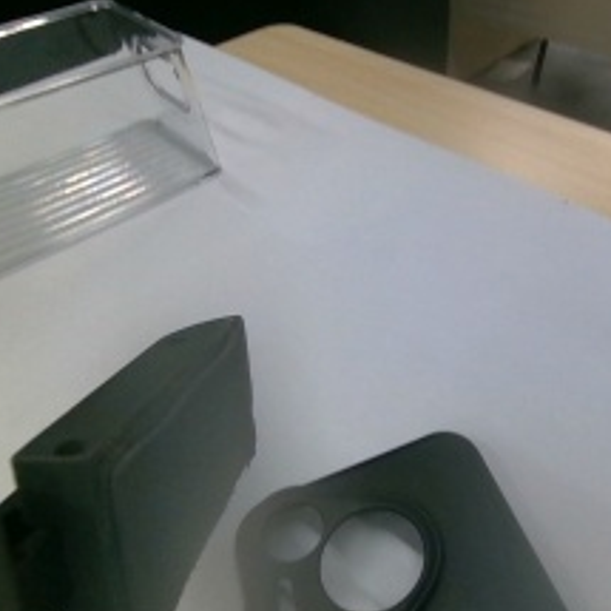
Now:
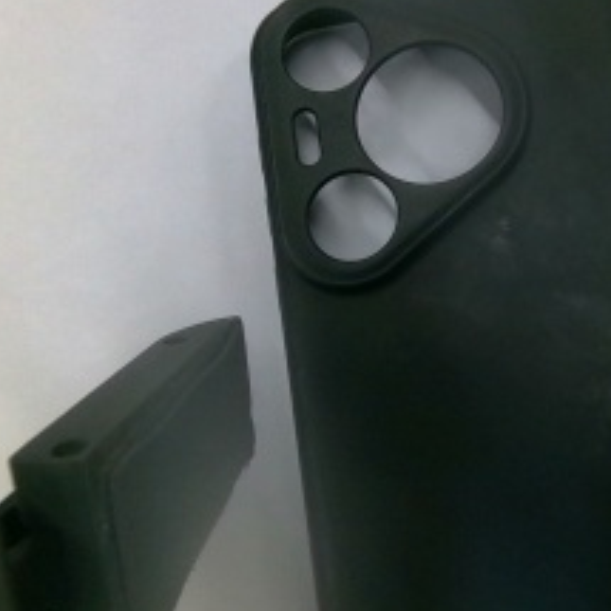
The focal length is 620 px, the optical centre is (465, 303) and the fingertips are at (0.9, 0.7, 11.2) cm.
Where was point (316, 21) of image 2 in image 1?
[282, 511]
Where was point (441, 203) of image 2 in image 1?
out of view
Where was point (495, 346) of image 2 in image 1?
out of view
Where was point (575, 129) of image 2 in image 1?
[475, 546]
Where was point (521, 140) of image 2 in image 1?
[440, 563]
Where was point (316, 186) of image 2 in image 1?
out of view
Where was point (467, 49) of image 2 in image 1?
[390, 508]
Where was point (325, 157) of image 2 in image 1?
out of view
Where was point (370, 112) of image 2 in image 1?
[329, 568]
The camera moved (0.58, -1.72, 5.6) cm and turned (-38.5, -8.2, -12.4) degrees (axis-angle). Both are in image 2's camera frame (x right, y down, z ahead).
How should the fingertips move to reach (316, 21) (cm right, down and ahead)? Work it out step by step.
Match in image 1: (282, 511)
Lens distortion: small
Corrected for the turn = (282, 511) rotated by (38.5, 8.2, 12.4) degrees = (381, 45)
Disparity in x = 381 - 316 = 65 px
Pixels from centre = 381 - 465 = -84 px
Depth = (focal length * move right - pixels from centre * move ahead) / disparity = (620 * 0.58 - (-84) * 5.6) / 65 = (359.6 - (-470.4)) / 65 = 830 / 65 = 12.8 cm
Right of the camera = (x - centre x) * depth / focal length = (316 - 465) * 12.8 / 620 = -3.1 cm
Down from the camera = (y - centre y) * depth / focal length = (21 - 303) * 12.8 / 620 = -5.8 cm
From the fingertips = (right, down, depth) - fingertips = (-3.1, -5.8, 12.8) - (0.9, 0.7, 11.2) = (-4.0, -6.5, 1.6) cm
If I closed now, would that point be between the fingertips? no
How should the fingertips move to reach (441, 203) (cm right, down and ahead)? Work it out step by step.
Match in image 1: out of view, so can't triangulate
Estimated depth ~ 11.8 cm
Right of the camera = (x - centre x) * depth / focal length = (441 - 465) * 11.8 / 620 = -0.5 cm
Down from the camera = (y - centre y) * depth / focal length = (203 - 303) * 11.8 / 620 = -1.9 cm
From the fingertips = (right, down, depth) - fingertips = (-0.5, -1.9, 11.8) - (0.9, 0.7, 11.2) = (-1.4, -2.6, 0.6) cm
If I closed now, would that point be between the fingertips? no
